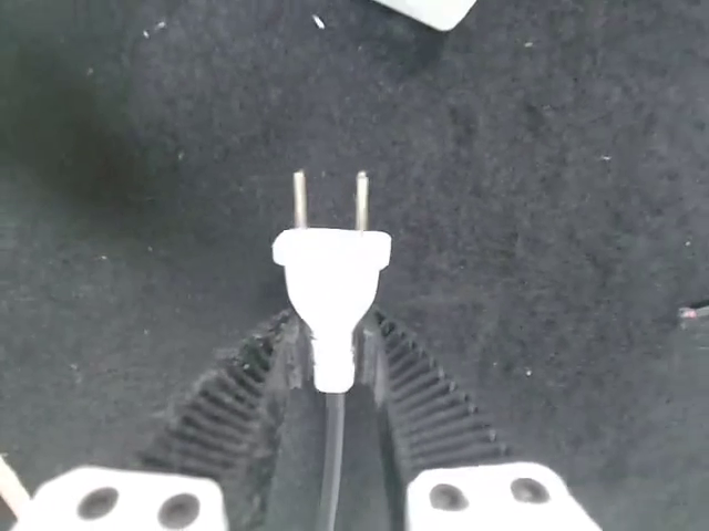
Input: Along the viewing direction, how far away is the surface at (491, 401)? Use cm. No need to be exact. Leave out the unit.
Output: 15
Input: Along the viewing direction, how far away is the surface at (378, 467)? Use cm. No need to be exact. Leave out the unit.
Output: 16
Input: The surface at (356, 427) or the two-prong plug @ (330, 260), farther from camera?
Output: surface at (356, 427)
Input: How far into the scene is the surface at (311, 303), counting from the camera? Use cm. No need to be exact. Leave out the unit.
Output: 11
